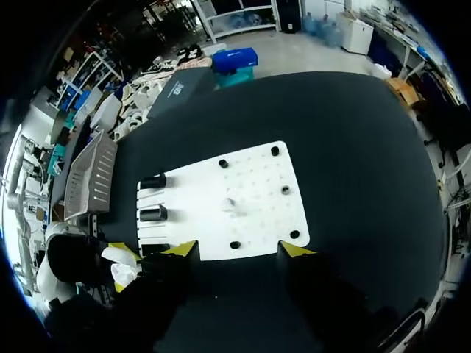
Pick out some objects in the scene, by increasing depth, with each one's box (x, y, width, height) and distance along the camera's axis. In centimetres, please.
white perforated board: [137, 141, 173, 119]; 21.8 cm
dark gray box: [147, 68, 69, 51]; 55.5 cm
blue bin: [213, 48, 45, 25]; 88.2 cm
teal bin: [215, 67, 39, 21]; 93.8 cm

